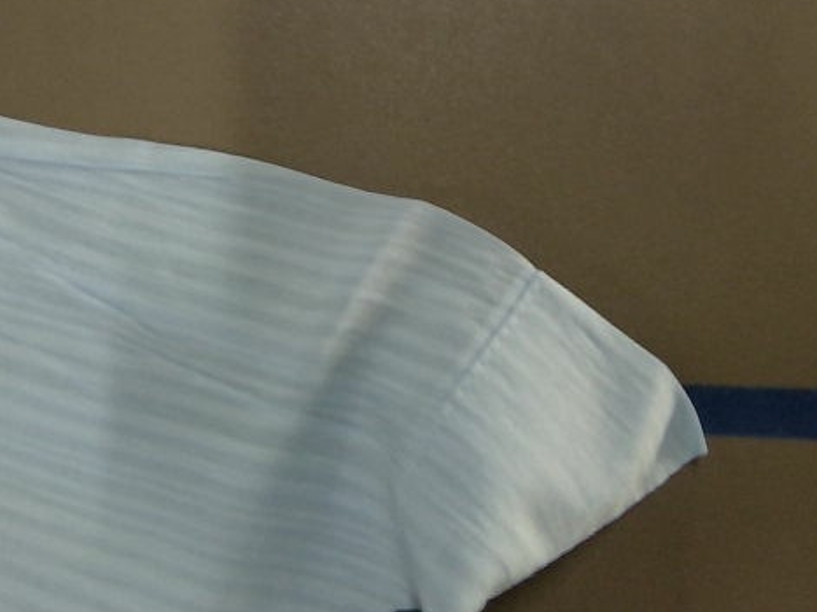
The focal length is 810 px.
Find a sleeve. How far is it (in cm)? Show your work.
Pixel: (565, 422)
Edges: (403, 531), (639, 347)
Span in pixels = √((639 − 403)² + (531 − 347)²) = 299 px
Real span ≈ 5.9 cm
Distance from the camera = focal length × real span / span in pixels = 810 × 5.9 / 299 = 16.0 cm
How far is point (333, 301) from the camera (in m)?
0.170
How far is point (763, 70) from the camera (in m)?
0.169
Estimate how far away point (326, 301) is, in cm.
17.0
